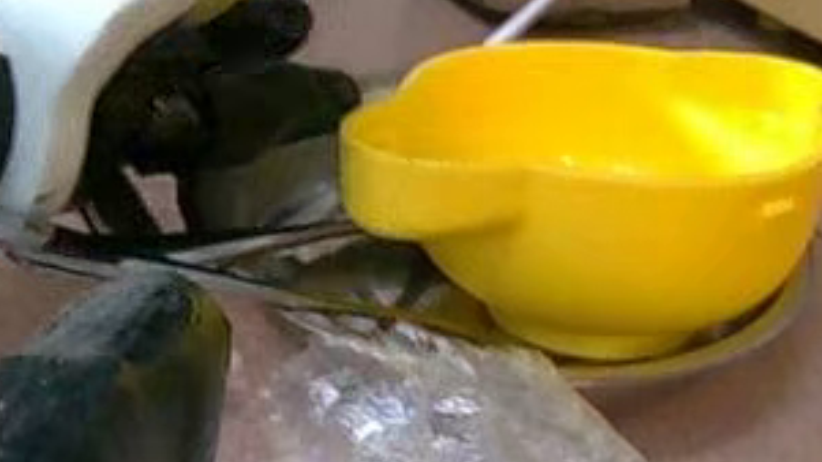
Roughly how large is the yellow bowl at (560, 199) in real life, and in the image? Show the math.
Actual size: about 10.8 cm
Endpoints: (342, 184), (821, 217)
Apparent size = sqrt((821 - 342)^2 + (217 - 184)^2) = 480 px
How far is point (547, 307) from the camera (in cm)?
24.1
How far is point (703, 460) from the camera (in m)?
0.245
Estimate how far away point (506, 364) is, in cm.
20.0
